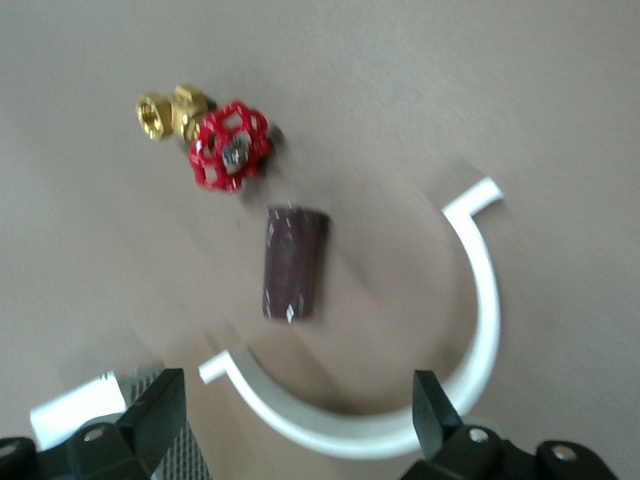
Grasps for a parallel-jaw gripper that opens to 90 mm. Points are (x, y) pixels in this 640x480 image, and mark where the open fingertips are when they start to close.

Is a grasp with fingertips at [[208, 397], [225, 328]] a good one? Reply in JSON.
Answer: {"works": false, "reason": "slips"}

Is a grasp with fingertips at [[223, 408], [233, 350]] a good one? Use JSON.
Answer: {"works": false, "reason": "finger_hits_object"}

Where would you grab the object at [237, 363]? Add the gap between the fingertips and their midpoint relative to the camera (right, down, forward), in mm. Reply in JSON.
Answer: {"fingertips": [[264, 425], [281, 351]], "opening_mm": 52, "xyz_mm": [-32, 90, 241]}

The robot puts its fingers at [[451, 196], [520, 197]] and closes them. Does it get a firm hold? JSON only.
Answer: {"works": false, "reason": "off_balance"}

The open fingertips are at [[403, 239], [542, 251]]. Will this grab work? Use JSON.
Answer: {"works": true}

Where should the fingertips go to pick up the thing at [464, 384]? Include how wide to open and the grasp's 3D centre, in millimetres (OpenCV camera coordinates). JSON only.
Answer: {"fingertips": [[451, 291], [518, 294]], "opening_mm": 32, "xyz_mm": [81, 24, 194]}

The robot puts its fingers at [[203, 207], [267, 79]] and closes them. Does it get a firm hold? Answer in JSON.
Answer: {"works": true}

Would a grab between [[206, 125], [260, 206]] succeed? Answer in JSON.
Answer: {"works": true}

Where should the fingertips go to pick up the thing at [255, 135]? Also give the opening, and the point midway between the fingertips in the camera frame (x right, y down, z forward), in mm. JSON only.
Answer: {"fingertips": [[212, 101], [273, 199]], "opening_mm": 68, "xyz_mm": [-46, -54, 219]}

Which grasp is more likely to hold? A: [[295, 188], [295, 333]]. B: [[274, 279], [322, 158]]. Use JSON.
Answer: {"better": "A", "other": "finger_hits_object"}

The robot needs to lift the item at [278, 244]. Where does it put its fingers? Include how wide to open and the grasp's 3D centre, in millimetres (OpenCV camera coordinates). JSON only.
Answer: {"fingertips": [[261, 255], [334, 268]], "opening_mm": 47, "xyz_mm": [-16, 10, 228]}

